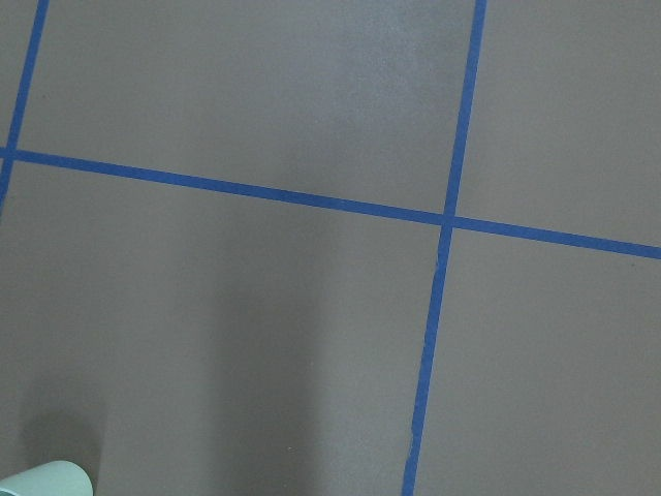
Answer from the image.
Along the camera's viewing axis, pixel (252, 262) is 42.4 cm out.
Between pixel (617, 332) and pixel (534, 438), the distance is 11.5 cm.
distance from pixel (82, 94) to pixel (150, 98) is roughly 6.4 cm
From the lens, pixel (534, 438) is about 40.4 cm away.
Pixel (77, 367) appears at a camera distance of 42.3 cm.
